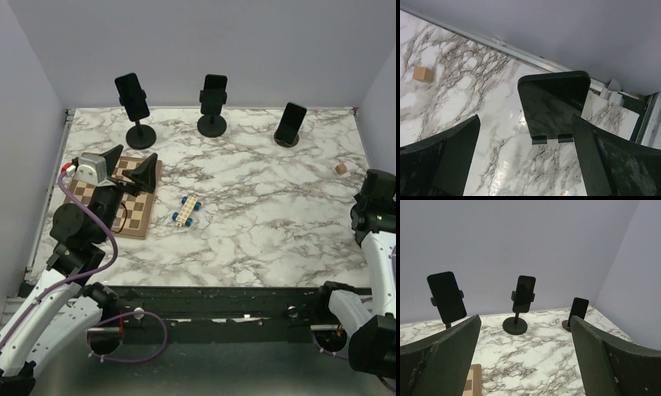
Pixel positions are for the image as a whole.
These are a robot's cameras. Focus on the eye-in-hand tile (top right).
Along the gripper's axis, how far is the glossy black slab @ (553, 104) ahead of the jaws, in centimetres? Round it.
About 3 cm.
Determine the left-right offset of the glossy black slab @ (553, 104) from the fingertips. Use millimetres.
Close to 30 mm right.
